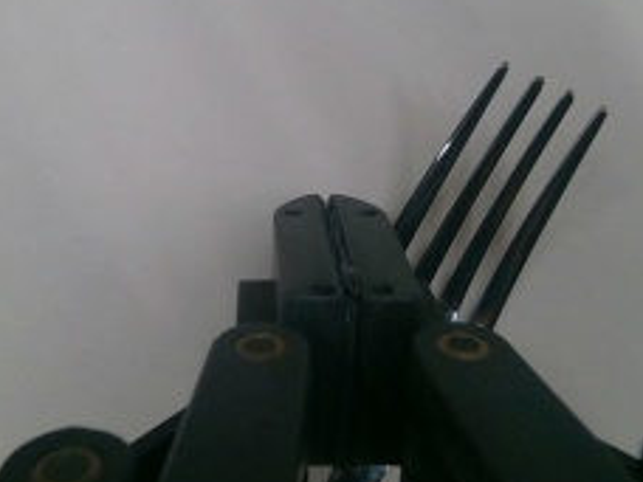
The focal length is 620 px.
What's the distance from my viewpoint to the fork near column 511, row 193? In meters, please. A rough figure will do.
0.12 meters.
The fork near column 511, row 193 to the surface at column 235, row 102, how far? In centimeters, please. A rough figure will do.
6 centimeters or so.
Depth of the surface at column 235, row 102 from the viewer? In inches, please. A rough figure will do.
5 inches or so.
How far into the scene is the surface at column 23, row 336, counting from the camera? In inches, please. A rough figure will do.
4 inches from the camera.
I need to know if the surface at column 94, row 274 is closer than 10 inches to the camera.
yes
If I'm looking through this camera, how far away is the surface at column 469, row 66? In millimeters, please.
The depth is 119 millimeters.
